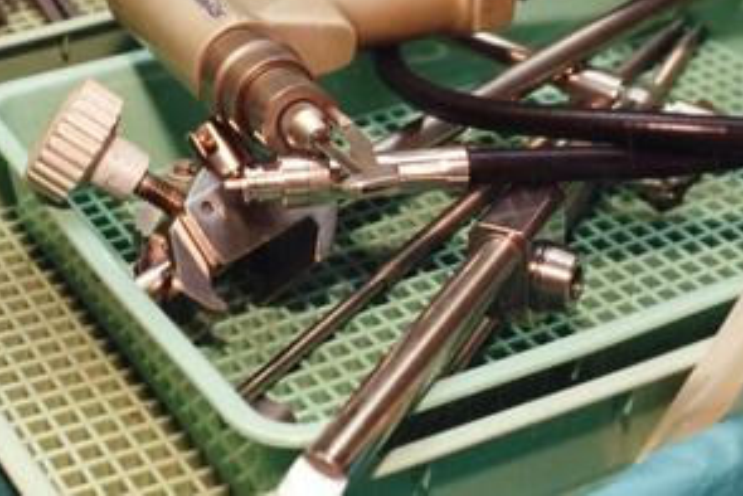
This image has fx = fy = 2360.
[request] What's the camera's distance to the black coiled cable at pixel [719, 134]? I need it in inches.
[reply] 38.8
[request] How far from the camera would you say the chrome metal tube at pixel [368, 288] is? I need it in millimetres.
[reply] 1027
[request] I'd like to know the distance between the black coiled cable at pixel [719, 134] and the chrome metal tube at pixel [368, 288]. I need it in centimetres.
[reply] 16.4
